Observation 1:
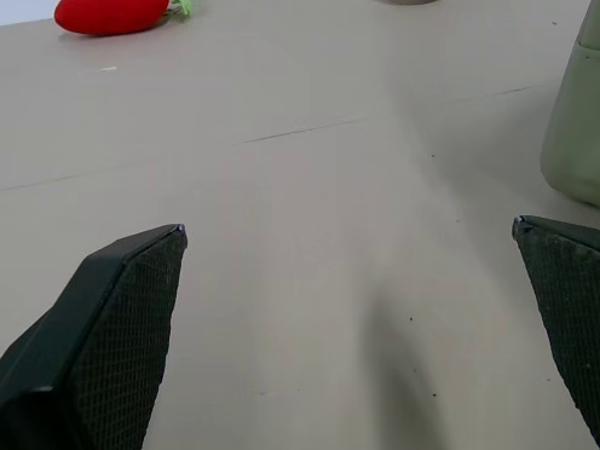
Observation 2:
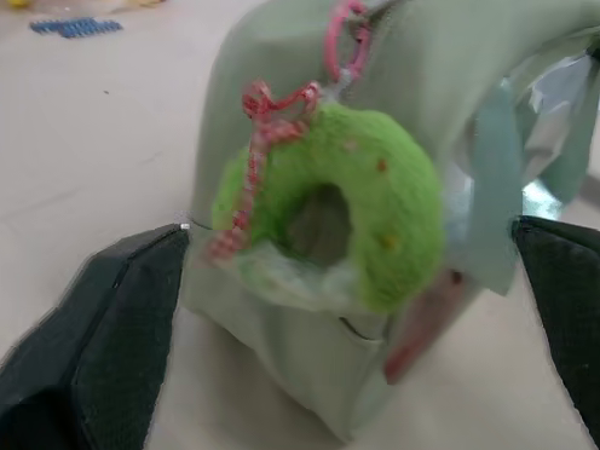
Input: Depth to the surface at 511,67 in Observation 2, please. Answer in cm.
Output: 12.1 cm.
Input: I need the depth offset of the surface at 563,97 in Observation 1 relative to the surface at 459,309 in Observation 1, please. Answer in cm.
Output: 3.0 cm.
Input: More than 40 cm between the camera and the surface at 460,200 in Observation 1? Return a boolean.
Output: False
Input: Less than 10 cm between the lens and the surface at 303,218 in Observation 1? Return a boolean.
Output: False
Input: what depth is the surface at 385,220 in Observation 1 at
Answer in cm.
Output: 19.7 cm.
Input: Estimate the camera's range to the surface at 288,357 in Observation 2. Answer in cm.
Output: 17.1 cm.
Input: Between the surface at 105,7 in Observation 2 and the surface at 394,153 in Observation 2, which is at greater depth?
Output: The surface at 105,7 in Observation 2.
